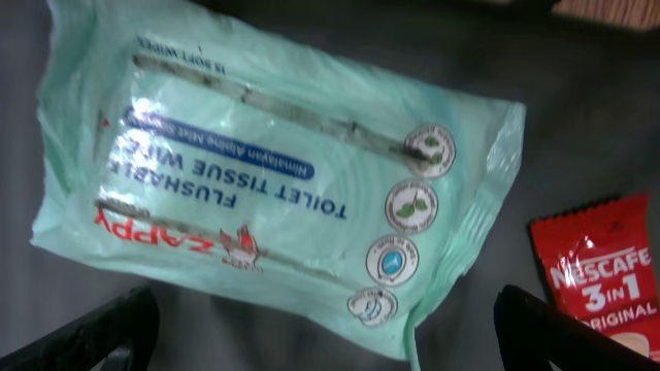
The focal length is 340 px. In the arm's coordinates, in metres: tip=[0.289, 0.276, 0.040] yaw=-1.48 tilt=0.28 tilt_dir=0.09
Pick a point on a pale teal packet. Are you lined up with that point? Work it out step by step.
Pale teal packet: pixel (278, 178)
Where the gripper would land: (327, 304)
Gap right in the picture ≈ -0.012 m
Gap up in the picture ≈ 0.037 m
Picture right, in the arm's axes = (cos(yaw), sin(yaw)) = (cos(-1.48), sin(-1.48)) = (0.091, -0.996)
Picture up, in the arm's axes = (-sin(yaw), cos(yaw)) = (0.996, 0.091)
Move = gap right × picture right + gap up × picture up = -0.012 × (0.091, -0.996) + 0.037 × (0.996, 0.091) = (0.036, 0.015) m
New position = tip + move = (0.289, 0.276) + (0.036, 0.015) = (0.325, 0.291) m
Distance to move = √(0.036² + 0.015²) = 0.039 m
Lined up (within 0.02 m)? 0.039 ≥ 0.02, so no
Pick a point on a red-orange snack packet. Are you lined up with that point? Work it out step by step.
Red-orange snack packet: pixel (592, 240)
Where the gripper would land: (327, 304)
Gap right in the picture ≈ 0.085 m
Gap up in the picture ≈ 0.014 m
Picture right, in the arm's axes = (cos(yaw), sin(yaw)) = (cos(-1.48), sin(-1.48)) = (0.091, -0.996)
Picture up, in the arm's axes = (-sin(yaw), cos(yaw)) = (0.996, 0.091)
Move = gap right × picture right + gap up × picture up = 0.085 × (0.091, -0.996) + 0.014 × (0.996, 0.091) = (0.022, -0.083) m
New position = tip + move = (0.289, 0.276) + (0.022, -0.083) = (0.311, 0.193) m
Distance to move = √(0.022² + (-0.083)²) = 0.086 m
Lined up (within 0.02 m)? 0.086 ≥ 0.02, so no
